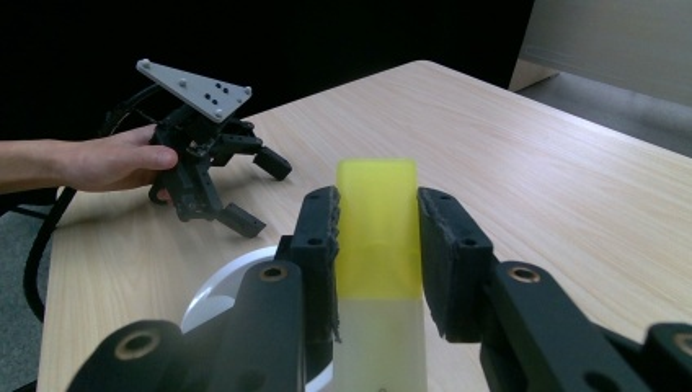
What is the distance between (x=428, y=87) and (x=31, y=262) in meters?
0.56

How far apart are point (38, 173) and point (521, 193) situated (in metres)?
0.45

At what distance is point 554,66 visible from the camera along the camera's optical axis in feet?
5.05

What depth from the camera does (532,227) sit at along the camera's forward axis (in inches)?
12.47

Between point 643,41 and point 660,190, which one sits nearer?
point 660,190

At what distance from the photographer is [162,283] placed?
12.12 inches

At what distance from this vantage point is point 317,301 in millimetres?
75

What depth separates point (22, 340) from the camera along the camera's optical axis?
101.5 centimetres

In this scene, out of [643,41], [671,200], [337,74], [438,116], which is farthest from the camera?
[643,41]

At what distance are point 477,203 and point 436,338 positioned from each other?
0.15 meters

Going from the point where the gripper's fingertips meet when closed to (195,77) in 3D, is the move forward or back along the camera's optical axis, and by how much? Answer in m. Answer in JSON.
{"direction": "forward", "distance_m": 0.180}

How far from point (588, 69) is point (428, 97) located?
4.273ft

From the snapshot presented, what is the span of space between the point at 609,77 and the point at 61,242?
1763 millimetres

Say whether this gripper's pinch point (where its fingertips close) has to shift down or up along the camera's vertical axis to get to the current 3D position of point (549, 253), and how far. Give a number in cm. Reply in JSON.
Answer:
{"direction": "down", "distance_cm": 4.2}

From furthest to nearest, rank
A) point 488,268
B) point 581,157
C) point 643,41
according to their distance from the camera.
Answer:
point 643,41
point 581,157
point 488,268

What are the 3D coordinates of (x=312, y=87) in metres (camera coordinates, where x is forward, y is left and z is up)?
(0.962, 0.089, 0.293)

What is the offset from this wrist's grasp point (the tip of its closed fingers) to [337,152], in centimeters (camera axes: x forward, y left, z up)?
(33.1, 1.9, 6.0)

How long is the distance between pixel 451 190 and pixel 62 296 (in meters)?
0.37

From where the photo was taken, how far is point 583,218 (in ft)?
1.05

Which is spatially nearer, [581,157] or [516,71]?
[581,157]

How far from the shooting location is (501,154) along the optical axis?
407 mm

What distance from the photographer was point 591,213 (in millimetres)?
324

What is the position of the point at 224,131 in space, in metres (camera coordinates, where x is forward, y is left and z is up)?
(0.365, 0.125, 0.066)

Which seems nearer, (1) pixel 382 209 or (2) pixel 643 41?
(1) pixel 382 209

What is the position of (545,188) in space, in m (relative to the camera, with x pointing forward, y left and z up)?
(0.355, -0.202, 0.007)

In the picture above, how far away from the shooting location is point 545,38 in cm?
152.2

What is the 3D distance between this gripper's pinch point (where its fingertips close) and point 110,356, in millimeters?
76
